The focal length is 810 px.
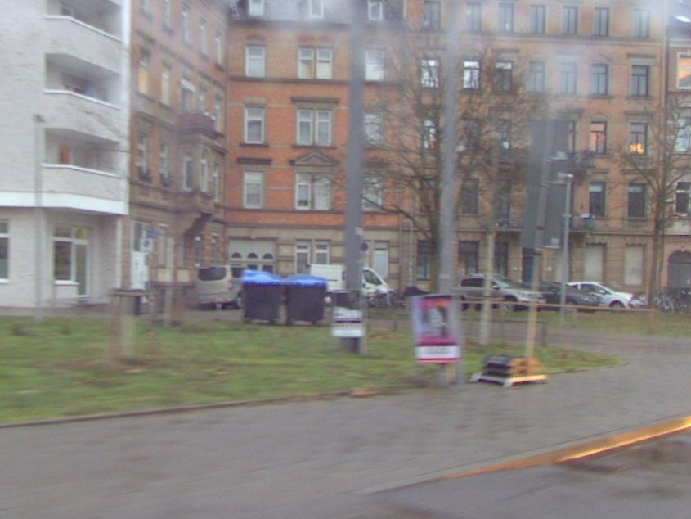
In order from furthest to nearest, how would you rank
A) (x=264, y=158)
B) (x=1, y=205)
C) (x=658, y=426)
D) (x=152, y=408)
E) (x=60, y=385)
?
1. (x=264, y=158)
2. (x=1, y=205)
3. (x=658, y=426)
4. (x=60, y=385)
5. (x=152, y=408)

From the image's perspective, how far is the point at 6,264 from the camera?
98.6 feet

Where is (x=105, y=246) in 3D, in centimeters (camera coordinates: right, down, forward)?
(-1029, -57, 3381)

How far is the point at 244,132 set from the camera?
46994mm

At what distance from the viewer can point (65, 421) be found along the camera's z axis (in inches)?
272

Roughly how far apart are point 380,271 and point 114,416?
37803 millimetres

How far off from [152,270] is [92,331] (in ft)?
63.8

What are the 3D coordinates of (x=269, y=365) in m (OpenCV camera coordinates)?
(-1.18, 1.57, 12.53)

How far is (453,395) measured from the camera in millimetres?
10402

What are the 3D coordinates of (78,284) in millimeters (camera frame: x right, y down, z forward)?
(-11658, 1035, 34329)

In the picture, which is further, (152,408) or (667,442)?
(667,442)

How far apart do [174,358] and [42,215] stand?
766 inches

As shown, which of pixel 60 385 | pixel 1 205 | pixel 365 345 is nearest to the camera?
pixel 60 385

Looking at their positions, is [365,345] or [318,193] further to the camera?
[318,193]

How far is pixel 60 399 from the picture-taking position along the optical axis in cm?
799

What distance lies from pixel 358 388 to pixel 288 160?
3832 cm

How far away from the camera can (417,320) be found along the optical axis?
37.9ft

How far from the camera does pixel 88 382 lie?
9165 millimetres

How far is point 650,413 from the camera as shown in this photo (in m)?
10.1

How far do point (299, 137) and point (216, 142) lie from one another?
774 centimetres

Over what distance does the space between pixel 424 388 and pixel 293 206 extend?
122ft

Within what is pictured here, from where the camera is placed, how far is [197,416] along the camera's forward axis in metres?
7.58

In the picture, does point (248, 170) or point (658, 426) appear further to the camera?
point (248, 170)
